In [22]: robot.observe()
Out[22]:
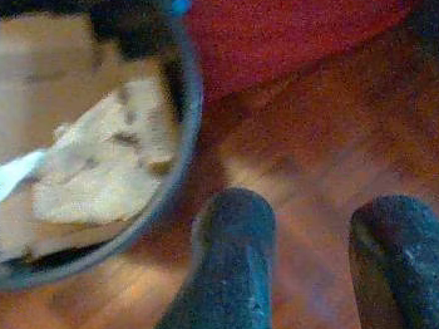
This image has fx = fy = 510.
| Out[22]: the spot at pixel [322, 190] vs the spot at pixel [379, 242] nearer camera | the spot at pixel [379, 242] |
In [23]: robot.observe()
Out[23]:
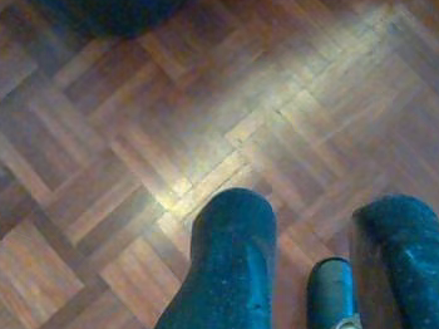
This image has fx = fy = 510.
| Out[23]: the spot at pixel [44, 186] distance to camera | 712 millimeters |
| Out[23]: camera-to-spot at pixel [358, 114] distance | 656 millimeters |
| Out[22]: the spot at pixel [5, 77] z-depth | 535 millimeters |
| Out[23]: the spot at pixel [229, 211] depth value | 87 millimeters |
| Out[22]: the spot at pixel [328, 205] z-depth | 667 millimeters |
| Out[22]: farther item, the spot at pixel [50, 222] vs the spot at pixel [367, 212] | the spot at pixel [50, 222] |
